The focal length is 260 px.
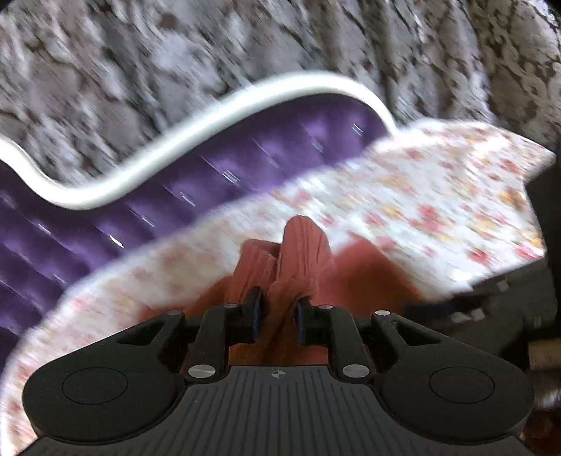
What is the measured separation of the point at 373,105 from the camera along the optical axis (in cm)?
50.6

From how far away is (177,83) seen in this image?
0.418 m

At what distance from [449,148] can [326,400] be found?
1.778 ft

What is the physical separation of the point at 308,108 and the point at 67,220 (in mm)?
573

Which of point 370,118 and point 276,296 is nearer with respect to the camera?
point 276,296

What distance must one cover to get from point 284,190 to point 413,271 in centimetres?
29.8

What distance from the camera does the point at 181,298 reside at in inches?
13.35

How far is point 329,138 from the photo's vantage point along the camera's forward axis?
0.496m

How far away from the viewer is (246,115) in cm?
46.2

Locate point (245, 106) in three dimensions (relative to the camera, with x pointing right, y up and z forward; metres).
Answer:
(-0.063, 0.248, 0.461)

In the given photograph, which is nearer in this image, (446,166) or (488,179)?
(488,179)

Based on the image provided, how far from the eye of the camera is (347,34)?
0.441m

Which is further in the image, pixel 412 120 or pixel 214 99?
pixel 412 120

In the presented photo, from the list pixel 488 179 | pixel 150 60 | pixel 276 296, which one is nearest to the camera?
pixel 276 296

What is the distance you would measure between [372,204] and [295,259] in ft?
0.847

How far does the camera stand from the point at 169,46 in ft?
1.177

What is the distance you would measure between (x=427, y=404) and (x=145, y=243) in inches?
22.16

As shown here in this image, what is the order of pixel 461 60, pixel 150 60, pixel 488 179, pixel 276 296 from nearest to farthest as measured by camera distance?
1. pixel 276 296
2. pixel 488 179
3. pixel 150 60
4. pixel 461 60

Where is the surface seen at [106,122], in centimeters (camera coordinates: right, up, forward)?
(-39.3, 25.6, 46.2)

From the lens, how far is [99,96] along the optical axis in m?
0.406

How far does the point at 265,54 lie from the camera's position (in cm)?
45.3

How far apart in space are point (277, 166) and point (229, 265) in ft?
0.754

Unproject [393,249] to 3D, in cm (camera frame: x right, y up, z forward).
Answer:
(13.6, -1.8, 28.6)
